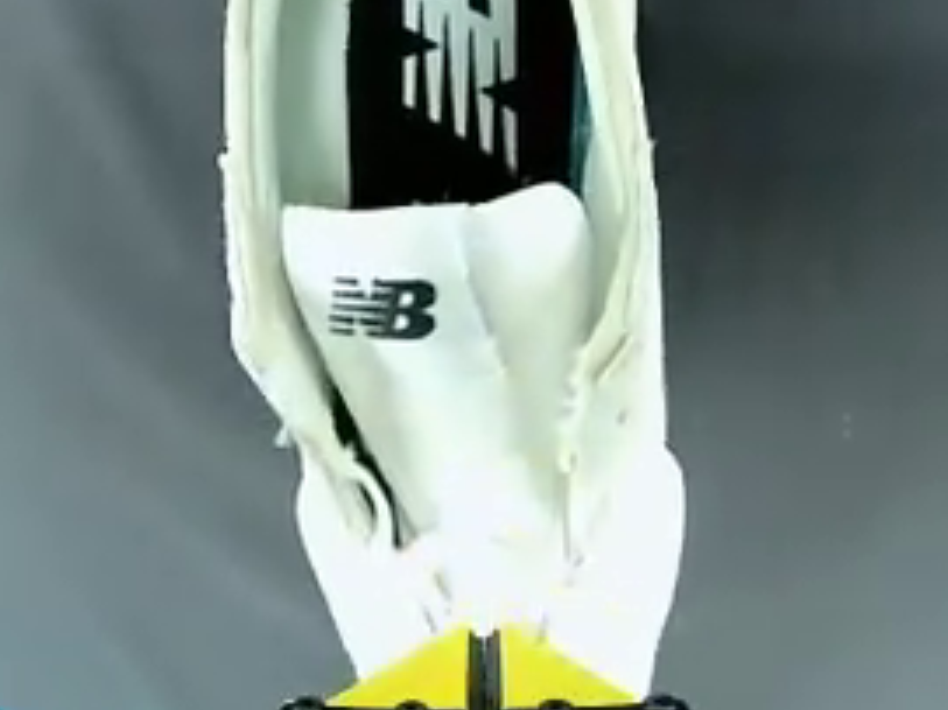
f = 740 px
To fit around the white tongue, the fingers should spread 4.2 centimetres.
The shoe at pixel column 435, row 169 sits 17.5 centimetres from the camera.
The black insole appears at a camera distance of 16.4 centimetres.
